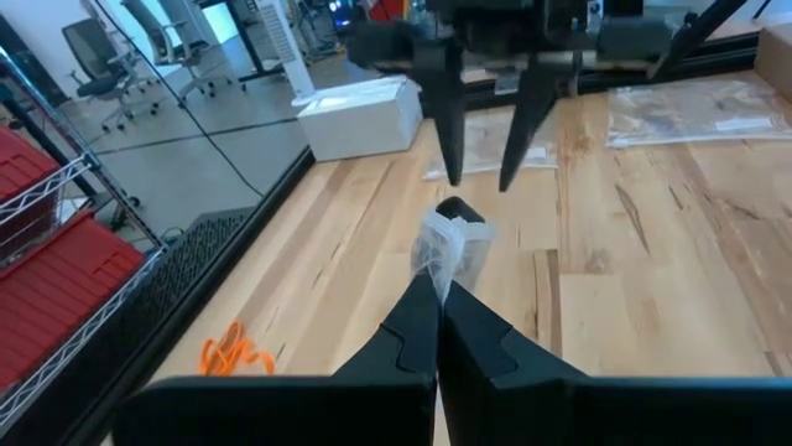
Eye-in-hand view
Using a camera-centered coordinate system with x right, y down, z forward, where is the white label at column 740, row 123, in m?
(0.362, -0.110, 0.421)
